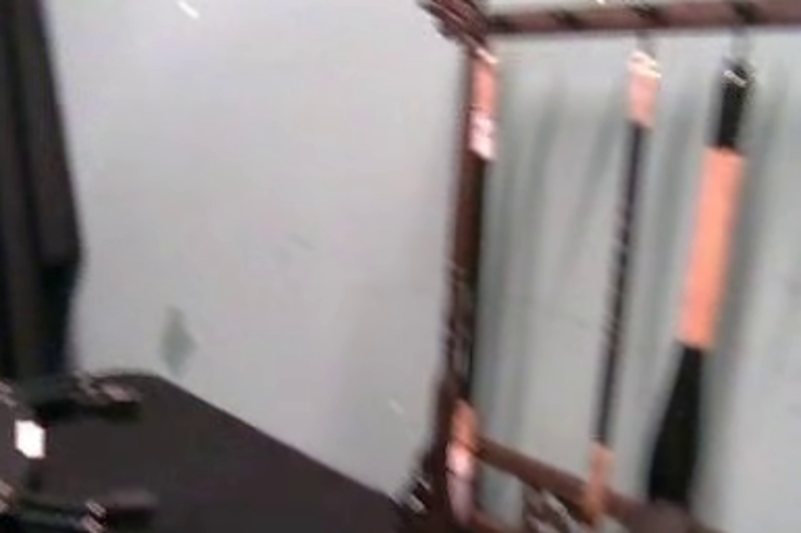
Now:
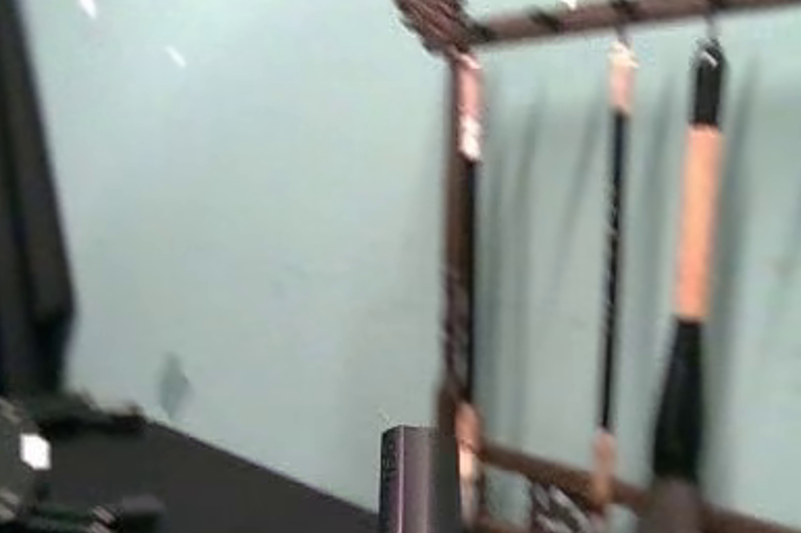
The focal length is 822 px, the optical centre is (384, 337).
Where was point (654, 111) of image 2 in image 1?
[674, 120]
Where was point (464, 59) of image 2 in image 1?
[481, 52]
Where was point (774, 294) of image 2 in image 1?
[784, 316]
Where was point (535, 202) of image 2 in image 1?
[547, 197]
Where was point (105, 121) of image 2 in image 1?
[114, 68]
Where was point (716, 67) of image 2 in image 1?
[742, 87]
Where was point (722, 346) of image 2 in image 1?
[727, 364]
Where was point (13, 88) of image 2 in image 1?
[21, 27]
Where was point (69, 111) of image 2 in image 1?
[78, 54]
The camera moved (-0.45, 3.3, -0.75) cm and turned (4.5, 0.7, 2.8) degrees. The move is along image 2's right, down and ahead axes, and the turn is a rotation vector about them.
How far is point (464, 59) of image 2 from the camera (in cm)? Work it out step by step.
In image 1: (481, 52)
Lens distortion: small
Corrected for the turn = (481, 52) rotated by (-4.5, -0.7, -2.8) degrees = (457, 119)
Disparity in y = 119 - 59 = 60 px
Pixels from centre = 119 - 337 = -218 px
Depth = (focal length · move down - pixels from centre · move ahead) / disparity = (822 · 3.3 - (-218) · (-0.75)) / 60 = (2712.6 - 163.5) / 60 = 2549.1 / 60 = 42.5 cm
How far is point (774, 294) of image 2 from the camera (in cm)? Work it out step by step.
In image 1: (784, 316)
Lens distortion: small
Corrected for the turn = (784, 316) rotated by (-4.5, -0.7, -2.8) degrees = (772, 361)
Disparity in y = 361 - 294 = 67 px
Pixels from centre = 361 - 337 = 24 px
Depth = (focal length · move down - pixels from centre · move ahead) / disparity = (822 · 3.3 - 24 · (-0.75)) / 67 = (2712.6 - (-18)) / 67 = 2730.6 / 67 = 40.8 cm
